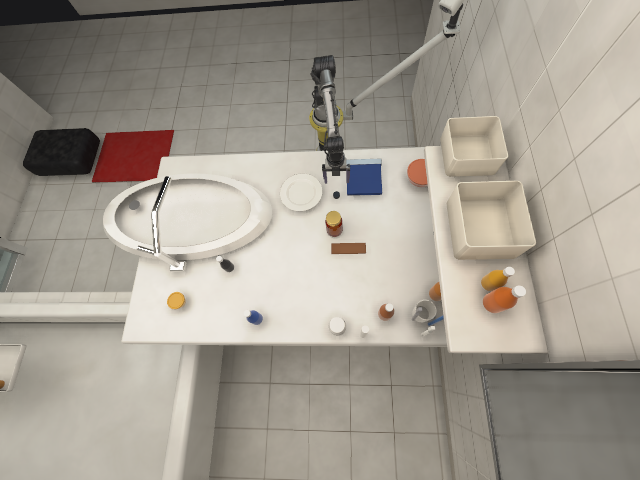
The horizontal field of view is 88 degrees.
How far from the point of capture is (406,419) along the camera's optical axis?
195.1 centimetres

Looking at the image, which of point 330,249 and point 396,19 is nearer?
point 330,249

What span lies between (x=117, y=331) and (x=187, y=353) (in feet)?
2.355

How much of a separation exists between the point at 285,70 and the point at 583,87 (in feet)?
8.890

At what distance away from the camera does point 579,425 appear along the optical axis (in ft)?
2.407

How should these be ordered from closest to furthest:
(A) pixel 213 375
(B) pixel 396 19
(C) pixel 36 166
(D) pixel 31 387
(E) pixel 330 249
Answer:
(E) pixel 330 249
(A) pixel 213 375
(D) pixel 31 387
(C) pixel 36 166
(B) pixel 396 19

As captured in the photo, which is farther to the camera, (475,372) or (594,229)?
(475,372)

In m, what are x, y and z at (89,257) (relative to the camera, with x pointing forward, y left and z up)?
(2.496, 1.733, -0.132)

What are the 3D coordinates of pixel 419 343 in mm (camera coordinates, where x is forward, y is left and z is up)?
(1281, -384, -399)

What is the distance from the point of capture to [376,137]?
268.6 cm

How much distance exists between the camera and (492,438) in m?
1.167

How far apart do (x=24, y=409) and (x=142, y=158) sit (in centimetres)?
188.2

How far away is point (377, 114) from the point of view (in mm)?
2768

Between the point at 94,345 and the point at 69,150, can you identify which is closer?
the point at 94,345

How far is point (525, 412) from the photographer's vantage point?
0.956 metres

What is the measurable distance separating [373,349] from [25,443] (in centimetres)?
205.5

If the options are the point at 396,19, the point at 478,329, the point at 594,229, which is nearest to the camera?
the point at 594,229

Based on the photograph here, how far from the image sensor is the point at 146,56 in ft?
10.620

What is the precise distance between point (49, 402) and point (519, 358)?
8.023ft

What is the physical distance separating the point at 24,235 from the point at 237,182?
2.227 metres

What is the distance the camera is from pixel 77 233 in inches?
101.53

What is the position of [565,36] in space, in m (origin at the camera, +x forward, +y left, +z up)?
(0.838, -0.620, 0.514)

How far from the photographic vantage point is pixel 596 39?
73.6 centimetres
